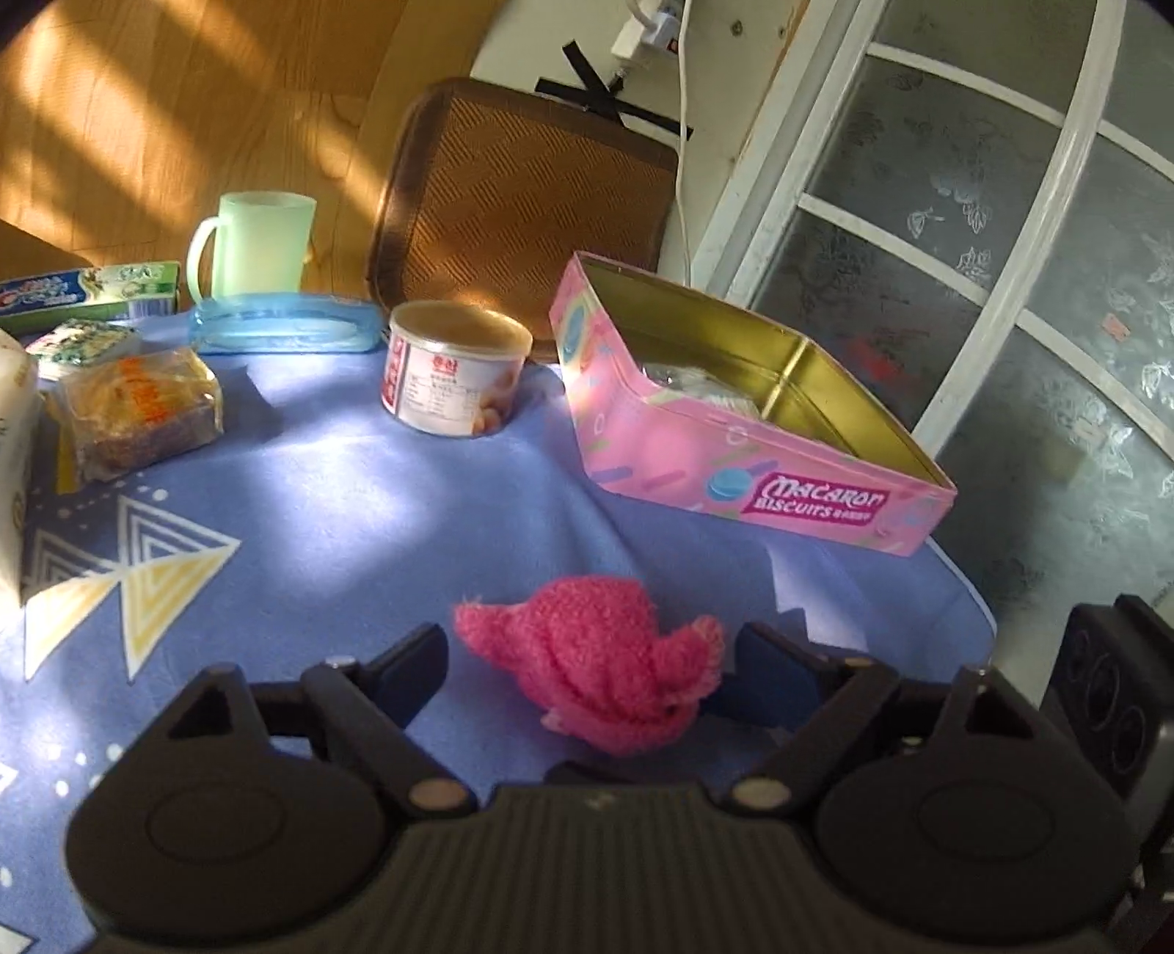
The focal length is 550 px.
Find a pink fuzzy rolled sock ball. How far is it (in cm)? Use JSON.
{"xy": [602, 661], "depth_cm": 15.9}
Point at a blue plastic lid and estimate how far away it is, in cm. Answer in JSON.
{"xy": [287, 323], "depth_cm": 31.3}
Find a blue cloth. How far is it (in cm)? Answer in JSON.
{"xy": [331, 529], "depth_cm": 21.7}
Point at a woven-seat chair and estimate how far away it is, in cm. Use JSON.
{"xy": [514, 206], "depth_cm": 49.3}
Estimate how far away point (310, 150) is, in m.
0.364
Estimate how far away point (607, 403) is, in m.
0.309
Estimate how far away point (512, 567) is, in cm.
24.0
